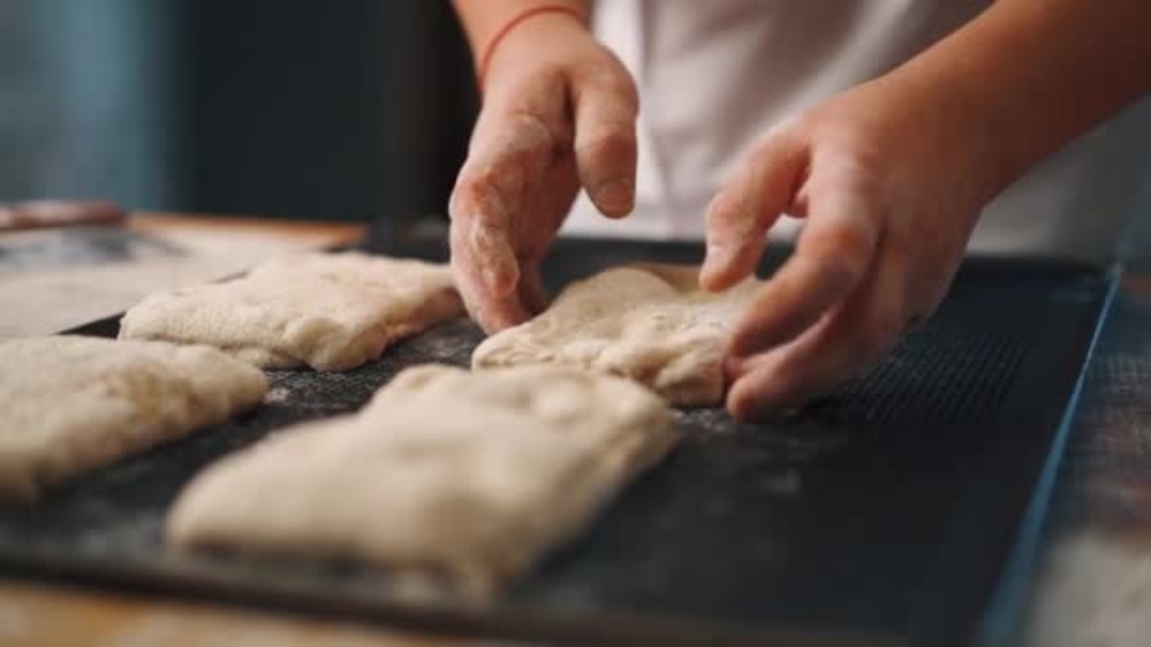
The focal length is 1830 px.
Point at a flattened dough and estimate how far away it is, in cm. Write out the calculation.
Pixel: (436, 472)
Edge pixels: (171, 521), (674, 434)
Size in pixels = √((674 − 171)² + (521 − 434)²) = 510 px
True size ≈ 15.5 cm
Distance = focal length × true size ÷ size in pixels = 1830 × 15.5 ÷ 510 = 55.6 cm
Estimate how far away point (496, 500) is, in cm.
54.2
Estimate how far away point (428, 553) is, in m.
0.531
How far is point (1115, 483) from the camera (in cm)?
65.0
